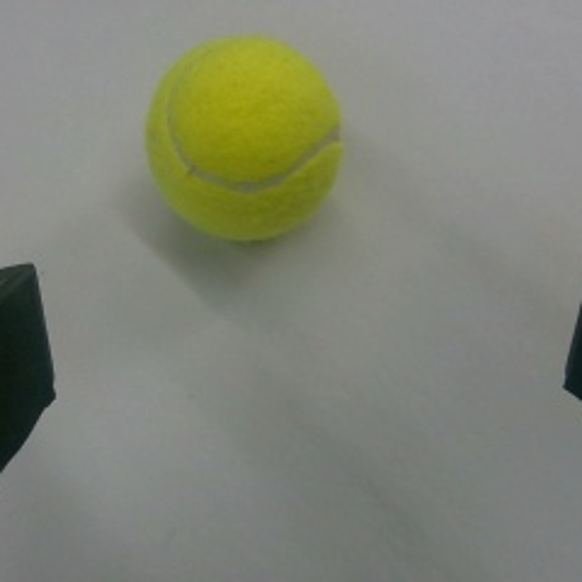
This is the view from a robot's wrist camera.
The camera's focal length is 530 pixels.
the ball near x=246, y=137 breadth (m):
0.061
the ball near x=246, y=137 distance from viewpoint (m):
0.149
